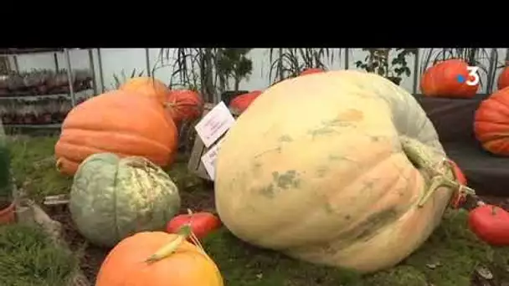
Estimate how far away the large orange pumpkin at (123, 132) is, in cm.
142.5
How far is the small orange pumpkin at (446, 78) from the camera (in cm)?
215.6
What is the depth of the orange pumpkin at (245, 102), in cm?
171.8
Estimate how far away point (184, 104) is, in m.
1.79
